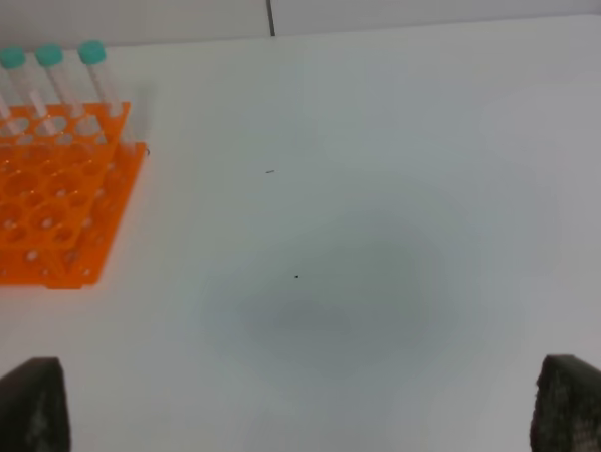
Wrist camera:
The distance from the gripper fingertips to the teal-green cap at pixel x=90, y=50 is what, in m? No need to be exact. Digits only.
0.44
